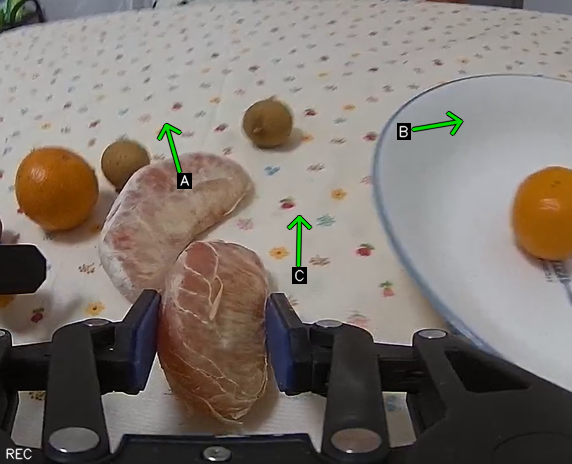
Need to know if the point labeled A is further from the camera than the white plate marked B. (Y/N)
Y
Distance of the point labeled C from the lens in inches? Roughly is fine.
9
